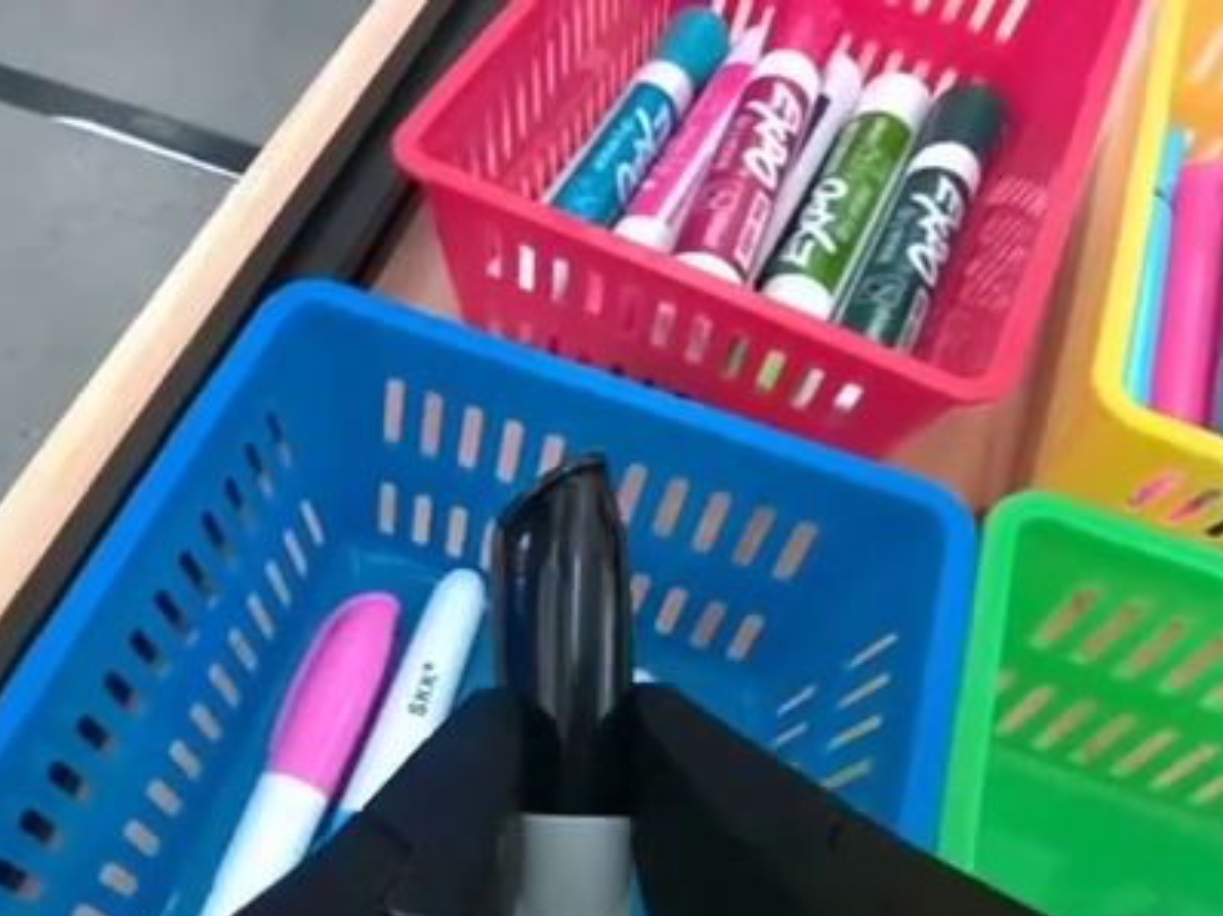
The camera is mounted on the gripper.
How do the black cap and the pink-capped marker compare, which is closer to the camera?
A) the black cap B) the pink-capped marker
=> A) the black cap
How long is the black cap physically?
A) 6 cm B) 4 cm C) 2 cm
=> B) 4 cm
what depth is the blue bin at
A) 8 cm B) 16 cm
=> B) 16 cm
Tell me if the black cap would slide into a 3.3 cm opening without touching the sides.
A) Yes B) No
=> A) Yes
